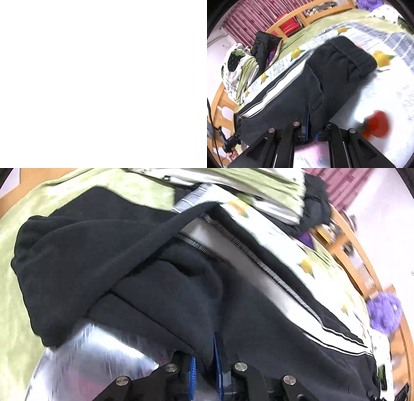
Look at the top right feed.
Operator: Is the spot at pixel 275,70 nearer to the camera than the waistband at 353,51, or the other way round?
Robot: I'd say the waistband at 353,51.
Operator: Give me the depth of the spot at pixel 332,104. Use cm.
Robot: 11.8 cm, roughly.
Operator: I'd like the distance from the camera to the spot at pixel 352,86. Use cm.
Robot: The depth is 12.7 cm.
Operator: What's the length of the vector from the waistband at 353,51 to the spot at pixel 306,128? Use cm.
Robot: About 16.6 cm apart.
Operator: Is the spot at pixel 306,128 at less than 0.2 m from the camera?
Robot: Yes
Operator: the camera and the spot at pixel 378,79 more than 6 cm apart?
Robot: Yes
